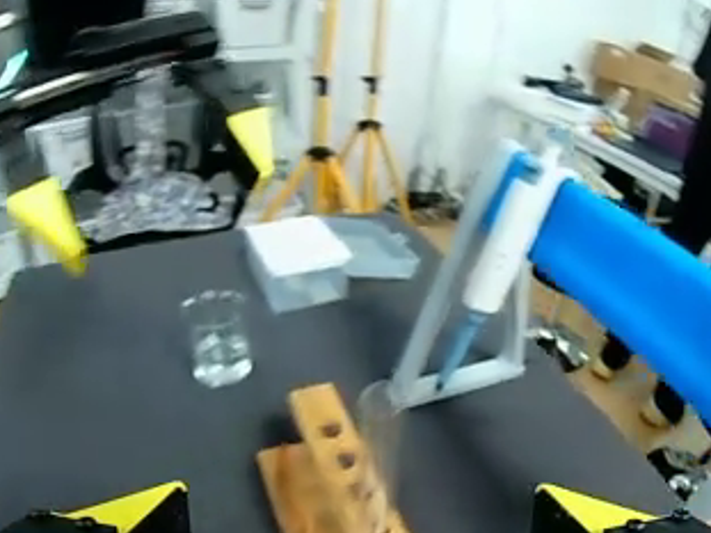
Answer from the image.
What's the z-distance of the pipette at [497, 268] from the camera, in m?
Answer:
Estimated at 0.335 m.
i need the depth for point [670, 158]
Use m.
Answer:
1.727 m from the camera.
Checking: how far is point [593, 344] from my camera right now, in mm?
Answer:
It's roughly 1847 mm from the lens.
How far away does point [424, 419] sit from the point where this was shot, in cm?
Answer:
Close to 46.3 cm.
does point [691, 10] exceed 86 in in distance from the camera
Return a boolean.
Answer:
true
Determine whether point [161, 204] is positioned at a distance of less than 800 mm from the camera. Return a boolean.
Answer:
false
